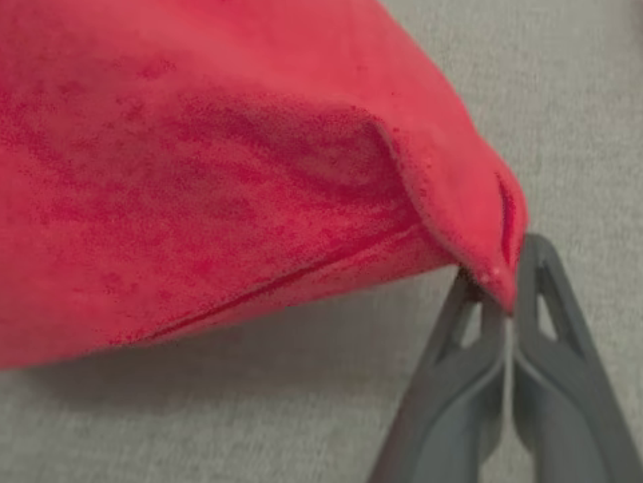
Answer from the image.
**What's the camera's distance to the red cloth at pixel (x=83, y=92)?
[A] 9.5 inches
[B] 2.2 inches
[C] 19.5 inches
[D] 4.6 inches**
[D] 4.6 inches

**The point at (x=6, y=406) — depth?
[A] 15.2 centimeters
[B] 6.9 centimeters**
[A] 15.2 centimeters

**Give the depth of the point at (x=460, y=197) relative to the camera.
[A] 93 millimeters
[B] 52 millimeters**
[A] 93 millimeters

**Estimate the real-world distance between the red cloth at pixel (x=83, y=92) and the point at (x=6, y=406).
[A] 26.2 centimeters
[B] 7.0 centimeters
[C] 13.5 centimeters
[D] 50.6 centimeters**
[B] 7.0 centimeters

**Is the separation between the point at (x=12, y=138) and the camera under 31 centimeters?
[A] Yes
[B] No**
[A] Yes

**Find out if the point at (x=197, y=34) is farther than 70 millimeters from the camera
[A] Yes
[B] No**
[A] Yes

